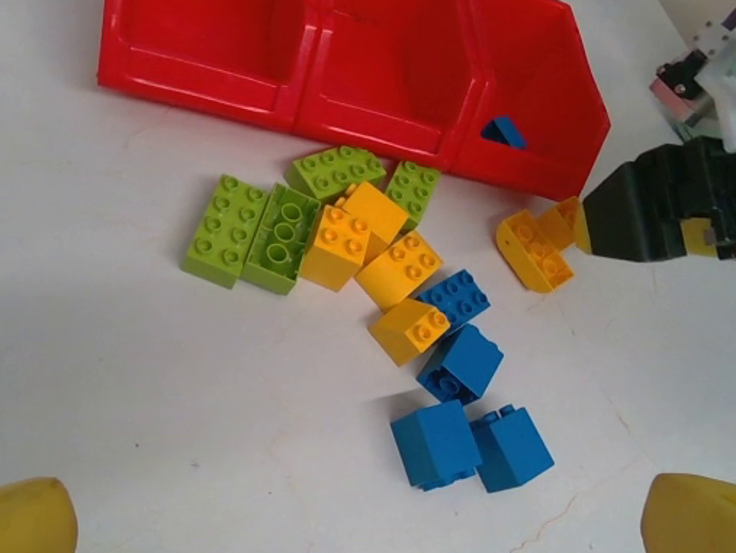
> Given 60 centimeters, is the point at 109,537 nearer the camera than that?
yes
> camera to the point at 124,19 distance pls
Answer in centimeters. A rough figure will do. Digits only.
32
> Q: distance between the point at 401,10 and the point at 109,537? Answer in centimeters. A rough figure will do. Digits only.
45
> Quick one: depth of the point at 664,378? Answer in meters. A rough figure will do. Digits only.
0.46
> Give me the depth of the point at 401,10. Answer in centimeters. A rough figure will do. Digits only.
49
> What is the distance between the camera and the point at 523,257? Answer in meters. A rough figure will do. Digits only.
0.43
